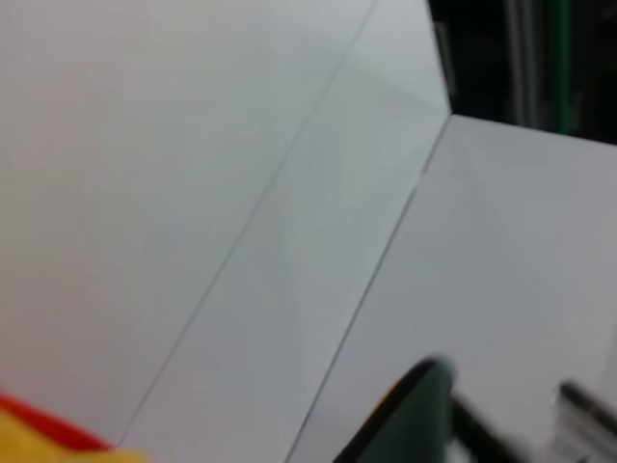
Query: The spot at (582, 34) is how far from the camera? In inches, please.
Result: The camera is 103.3 inches from the spot at (582, 34).
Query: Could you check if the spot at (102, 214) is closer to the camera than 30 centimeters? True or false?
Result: False.
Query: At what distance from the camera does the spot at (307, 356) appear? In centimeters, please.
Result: It's roughly 91.6 centimeters from the lens.
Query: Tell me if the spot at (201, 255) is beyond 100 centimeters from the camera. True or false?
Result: False.
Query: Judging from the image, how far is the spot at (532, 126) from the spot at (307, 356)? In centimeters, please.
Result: About 227.5 centimeters apart.
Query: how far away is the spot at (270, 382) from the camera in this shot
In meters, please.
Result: 0.839 meters, roughly.
